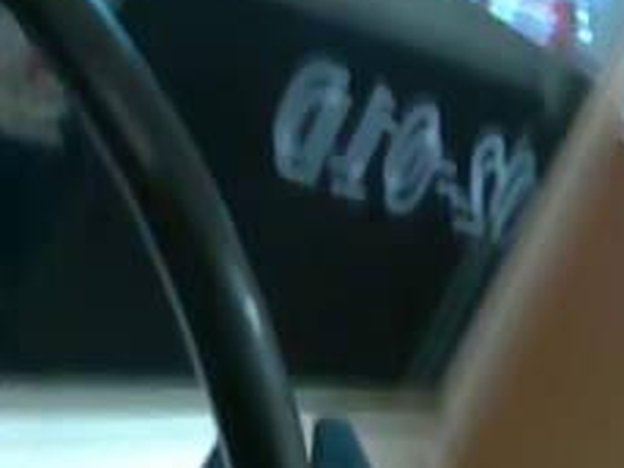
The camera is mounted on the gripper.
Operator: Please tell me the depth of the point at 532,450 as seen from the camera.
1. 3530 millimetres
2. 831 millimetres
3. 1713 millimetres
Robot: 2.
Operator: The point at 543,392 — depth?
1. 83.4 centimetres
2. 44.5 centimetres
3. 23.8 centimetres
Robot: 1.
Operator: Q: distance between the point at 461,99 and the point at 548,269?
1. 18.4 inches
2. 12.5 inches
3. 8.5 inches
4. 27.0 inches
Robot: 3.
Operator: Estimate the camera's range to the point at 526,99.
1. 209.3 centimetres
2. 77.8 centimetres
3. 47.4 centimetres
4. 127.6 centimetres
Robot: 2.
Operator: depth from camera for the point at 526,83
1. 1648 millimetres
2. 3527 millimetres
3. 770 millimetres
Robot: 3.
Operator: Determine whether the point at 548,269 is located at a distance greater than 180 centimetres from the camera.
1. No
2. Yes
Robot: 1.
